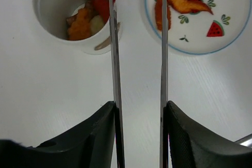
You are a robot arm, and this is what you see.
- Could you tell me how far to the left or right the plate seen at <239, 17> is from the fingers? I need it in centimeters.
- 19.6 centimeters right
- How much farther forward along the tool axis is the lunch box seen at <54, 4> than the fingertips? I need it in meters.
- About 0.195 meters
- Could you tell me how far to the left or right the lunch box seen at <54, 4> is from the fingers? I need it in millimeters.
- 129 millimeters left
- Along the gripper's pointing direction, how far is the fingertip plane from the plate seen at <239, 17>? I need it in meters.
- About 0.269 meters
